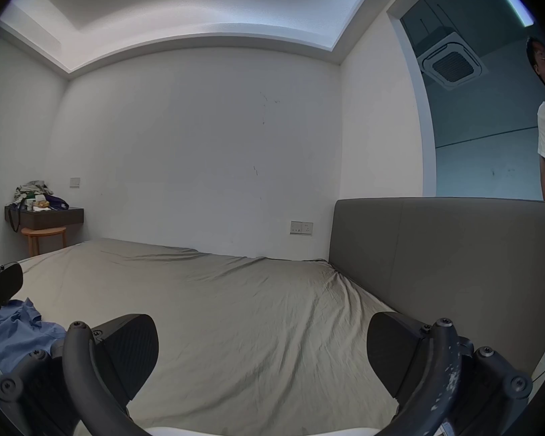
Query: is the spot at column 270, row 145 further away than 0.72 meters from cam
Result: Yes.
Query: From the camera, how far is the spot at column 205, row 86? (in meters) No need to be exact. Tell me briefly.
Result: Close to 1.3 meters.
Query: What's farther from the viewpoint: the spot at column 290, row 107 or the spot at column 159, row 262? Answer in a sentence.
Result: The spot at column 290, row 107 is further.
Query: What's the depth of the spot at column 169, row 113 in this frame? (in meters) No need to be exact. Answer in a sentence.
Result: It's roughly 1.3 meters from the lens.
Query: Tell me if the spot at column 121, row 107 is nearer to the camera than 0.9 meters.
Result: No.
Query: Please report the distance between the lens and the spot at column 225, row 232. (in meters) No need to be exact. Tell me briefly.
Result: About 1.4 meters from the camera.
